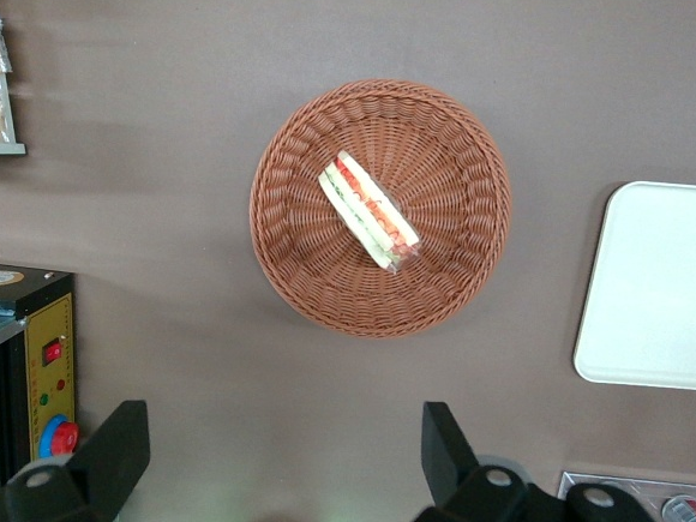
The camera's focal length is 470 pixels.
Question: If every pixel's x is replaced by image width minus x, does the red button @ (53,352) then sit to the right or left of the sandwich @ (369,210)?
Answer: Right.

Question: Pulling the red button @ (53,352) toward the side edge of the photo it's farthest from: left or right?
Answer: Right.

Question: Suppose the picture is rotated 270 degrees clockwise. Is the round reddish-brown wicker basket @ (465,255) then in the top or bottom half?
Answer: Top.

